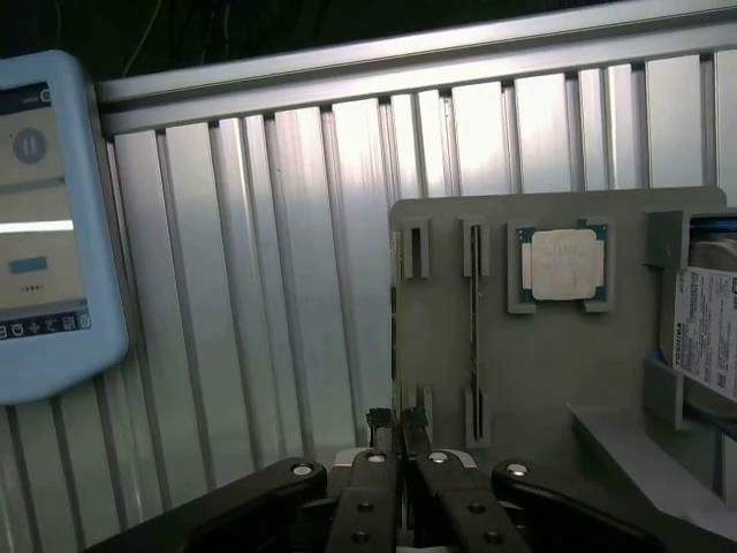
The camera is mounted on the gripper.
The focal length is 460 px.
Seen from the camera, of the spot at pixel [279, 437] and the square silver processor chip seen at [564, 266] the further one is the spot at pixel [279, 437].
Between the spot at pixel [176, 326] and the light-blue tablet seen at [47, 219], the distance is 4.3in.
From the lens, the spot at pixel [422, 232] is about 10.9in away.
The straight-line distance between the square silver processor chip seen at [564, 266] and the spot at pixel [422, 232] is 3.5in.
